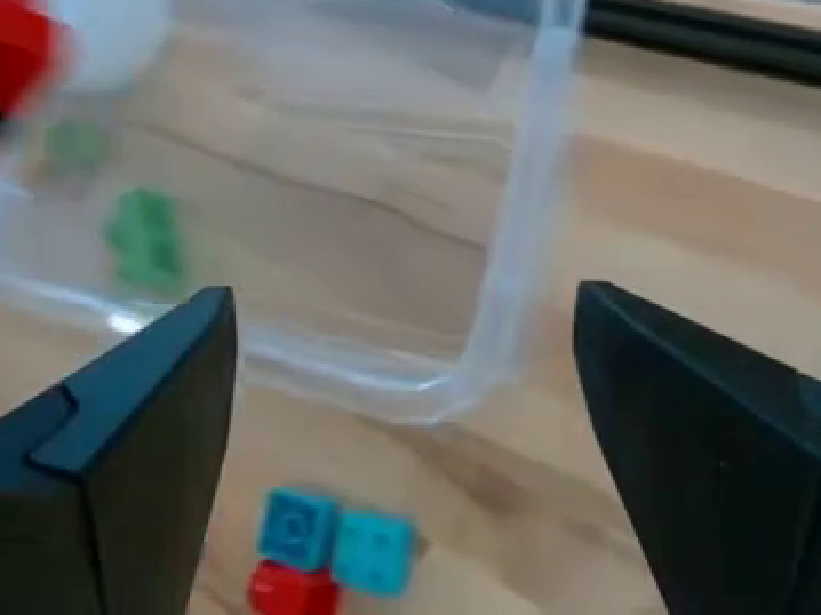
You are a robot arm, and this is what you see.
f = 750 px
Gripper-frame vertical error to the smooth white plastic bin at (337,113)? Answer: down by 5.5 centimeters
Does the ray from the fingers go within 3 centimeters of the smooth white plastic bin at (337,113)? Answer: no
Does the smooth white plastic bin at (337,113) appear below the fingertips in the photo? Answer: no
